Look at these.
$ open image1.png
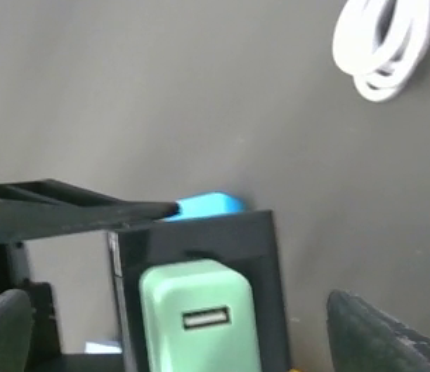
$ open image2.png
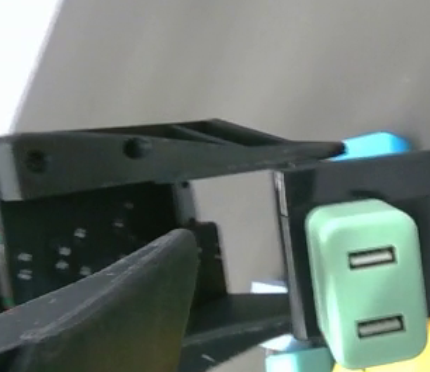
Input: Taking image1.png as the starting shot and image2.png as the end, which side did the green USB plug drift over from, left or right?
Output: left
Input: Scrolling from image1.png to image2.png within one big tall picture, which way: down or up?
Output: down
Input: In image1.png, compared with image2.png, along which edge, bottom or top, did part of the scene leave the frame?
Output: bottom
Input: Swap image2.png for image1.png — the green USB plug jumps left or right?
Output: left
